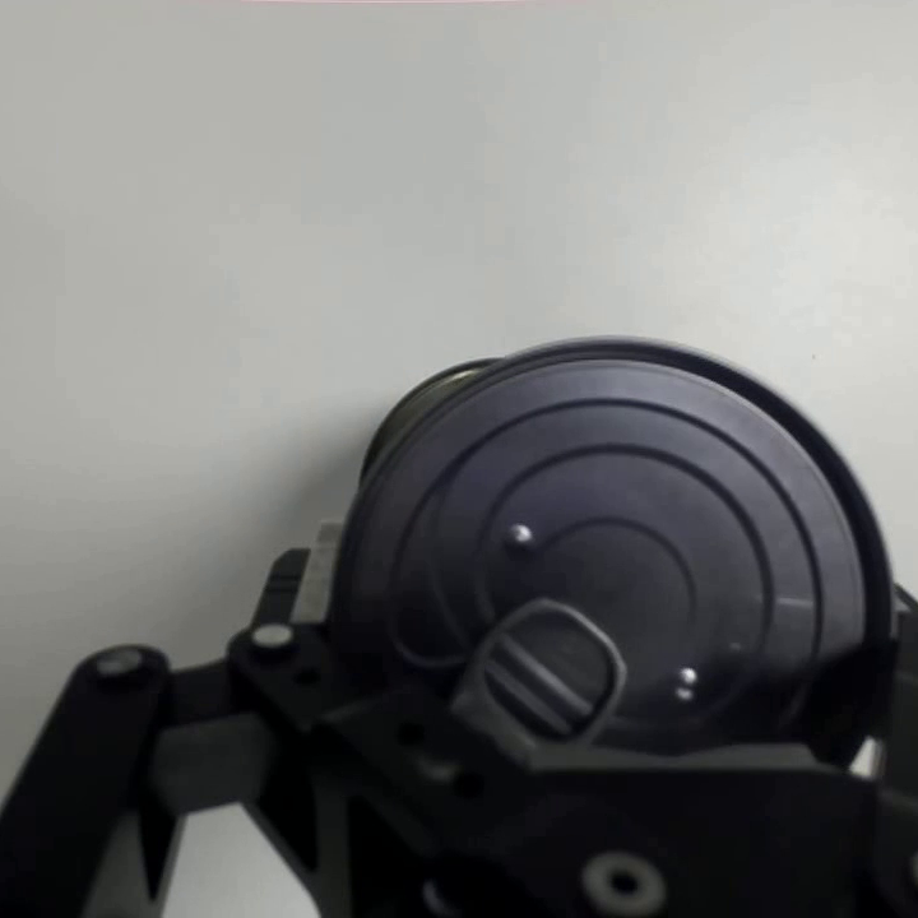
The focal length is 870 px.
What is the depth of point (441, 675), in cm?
13.4
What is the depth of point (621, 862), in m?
0.071
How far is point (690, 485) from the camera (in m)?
0.133
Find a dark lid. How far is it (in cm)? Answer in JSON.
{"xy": [615, 488], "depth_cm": 13.4}
